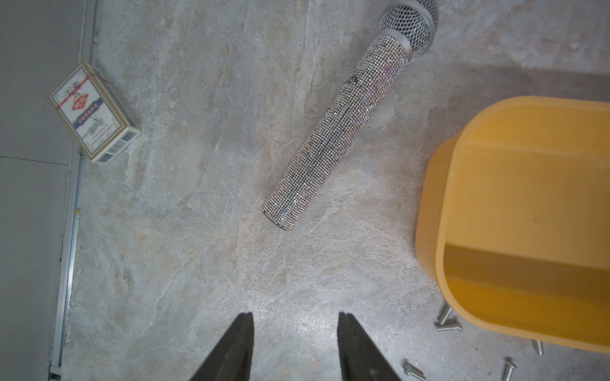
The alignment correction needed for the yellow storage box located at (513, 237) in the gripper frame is 21.4 cm right and 3.8 cm down.
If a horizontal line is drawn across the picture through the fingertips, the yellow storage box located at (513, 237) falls above it.
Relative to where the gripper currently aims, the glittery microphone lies 9.2 cm right and 13.2 cm up.
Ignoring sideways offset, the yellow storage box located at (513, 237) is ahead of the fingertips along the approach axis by 11.0 cm.
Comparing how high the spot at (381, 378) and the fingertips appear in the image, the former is lower.
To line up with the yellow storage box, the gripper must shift right.
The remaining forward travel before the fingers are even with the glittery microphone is 15.3 cm.
